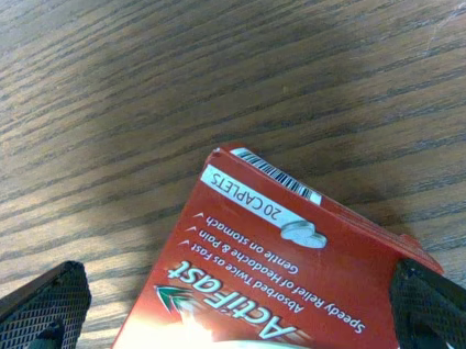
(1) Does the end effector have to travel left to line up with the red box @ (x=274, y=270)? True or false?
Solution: false
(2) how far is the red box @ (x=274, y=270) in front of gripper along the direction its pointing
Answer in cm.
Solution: about 0.6 cm
